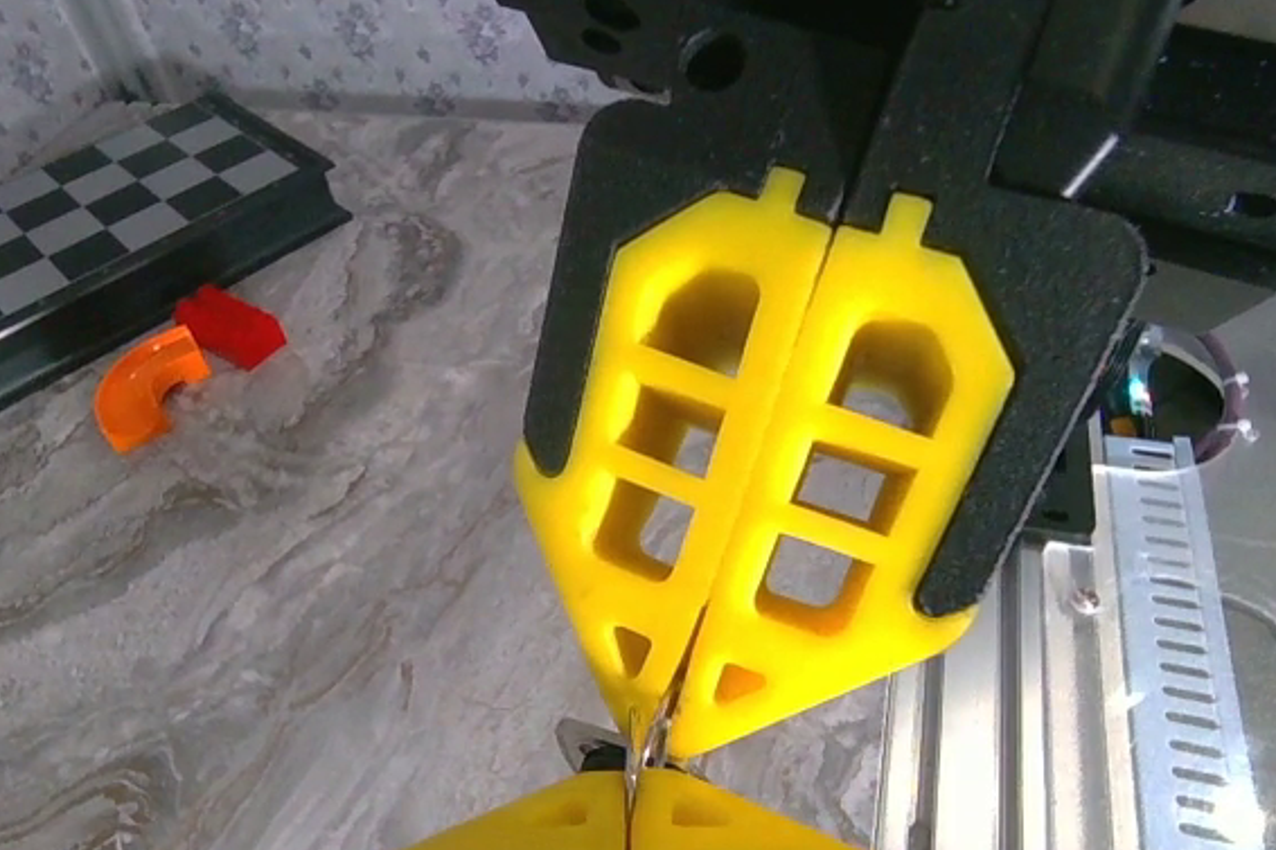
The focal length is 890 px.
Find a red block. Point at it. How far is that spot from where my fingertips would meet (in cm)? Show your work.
Where the fingertips would meet: pixel (623, 825), depth ≈ 9.3 cm
Red block: pixel (231, 328), depth ≈ 51.6 cm
Ahead = object depth - fingertip depth = 51.6 - 9.3 = 42.3 cm
Right of the fingertips ≈ -22.4 cm
Down from the fingertips ≈ -13.2 cm
Total distance = sqrt(ahead^2 + right^2 + down^2) = sqrt(42.3^2 + (-22.4)^2 + (-13.2)^2) = 49.7 cm
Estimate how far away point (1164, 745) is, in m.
0.331
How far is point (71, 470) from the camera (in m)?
0.478
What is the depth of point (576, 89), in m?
0.740
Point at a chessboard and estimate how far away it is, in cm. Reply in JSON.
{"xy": [46, 271], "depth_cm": 53.3}
